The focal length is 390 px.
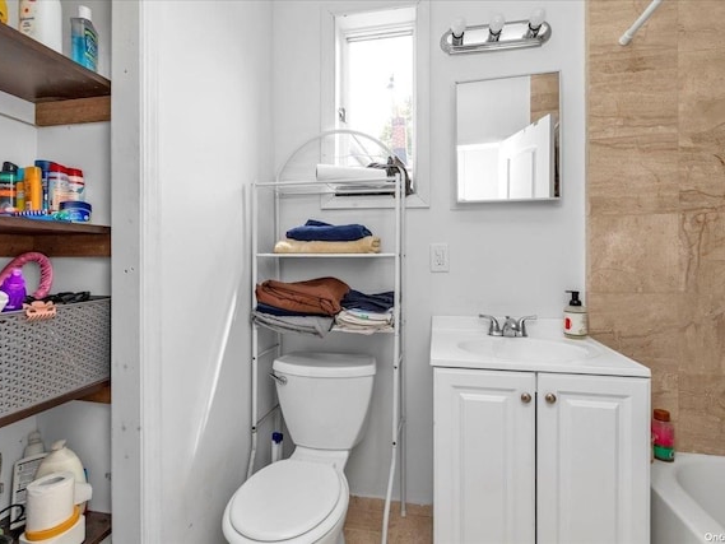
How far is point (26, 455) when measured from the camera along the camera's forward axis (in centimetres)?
106

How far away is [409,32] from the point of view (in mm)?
1786

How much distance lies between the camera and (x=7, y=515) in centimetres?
99

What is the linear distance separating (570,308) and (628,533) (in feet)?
2.34

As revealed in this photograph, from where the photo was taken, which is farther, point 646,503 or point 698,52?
point 698,52

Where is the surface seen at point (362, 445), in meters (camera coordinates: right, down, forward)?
(0.00, 0.77, 1.73)

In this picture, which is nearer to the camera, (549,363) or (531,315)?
(549,363)

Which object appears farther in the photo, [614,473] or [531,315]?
[531,315]

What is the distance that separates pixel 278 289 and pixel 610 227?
1.30 meters

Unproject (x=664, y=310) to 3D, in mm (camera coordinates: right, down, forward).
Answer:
(1140, 145, 1442)

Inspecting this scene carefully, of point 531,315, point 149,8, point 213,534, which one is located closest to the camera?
point 149,8

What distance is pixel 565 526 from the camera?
3.65 ft

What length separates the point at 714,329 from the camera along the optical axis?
4.64 ft

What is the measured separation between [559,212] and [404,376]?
0.93m

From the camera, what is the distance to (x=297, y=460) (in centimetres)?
142

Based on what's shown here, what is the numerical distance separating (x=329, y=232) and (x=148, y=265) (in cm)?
65

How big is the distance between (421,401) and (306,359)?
54 cm

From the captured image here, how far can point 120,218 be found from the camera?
3.34ft

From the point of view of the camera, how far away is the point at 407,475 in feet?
5.52

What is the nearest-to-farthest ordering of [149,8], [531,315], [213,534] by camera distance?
[149,8], [213,534], [531,315]

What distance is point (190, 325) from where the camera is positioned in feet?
3.89

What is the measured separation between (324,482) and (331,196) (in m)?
1.12

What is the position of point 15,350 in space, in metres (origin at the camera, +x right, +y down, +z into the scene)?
(-0.73, 0.17, 0.83)
